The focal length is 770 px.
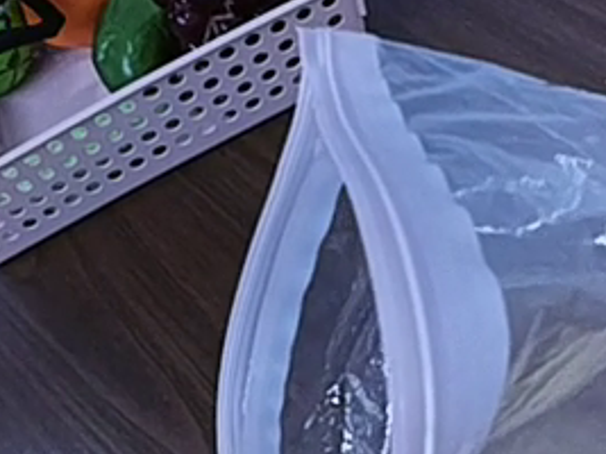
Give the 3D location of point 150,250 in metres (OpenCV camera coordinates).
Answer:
(-0.086, 0.014, 0.430)

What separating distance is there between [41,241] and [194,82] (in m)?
0.145

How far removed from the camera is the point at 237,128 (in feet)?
1.449

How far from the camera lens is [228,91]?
0.414 metres

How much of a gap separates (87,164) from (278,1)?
0.141 metres

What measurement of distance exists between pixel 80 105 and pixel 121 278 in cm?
13.6

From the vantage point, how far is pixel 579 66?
0.412 m

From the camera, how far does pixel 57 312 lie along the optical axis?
427 mm

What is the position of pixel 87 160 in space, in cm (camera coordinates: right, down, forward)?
(-11.9, -3.6, 41.1)

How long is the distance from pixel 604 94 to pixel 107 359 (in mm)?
308

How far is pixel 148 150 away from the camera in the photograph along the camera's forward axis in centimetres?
42.8

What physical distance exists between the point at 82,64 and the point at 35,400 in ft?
0.764

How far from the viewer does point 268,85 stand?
421 mm

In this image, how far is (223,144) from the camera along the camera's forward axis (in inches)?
17.73

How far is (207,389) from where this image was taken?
1.251ft

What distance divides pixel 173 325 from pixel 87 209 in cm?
9.6

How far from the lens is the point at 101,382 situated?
399 millimetres

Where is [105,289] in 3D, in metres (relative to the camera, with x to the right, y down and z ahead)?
(-0.112, 0.035, 0.426)
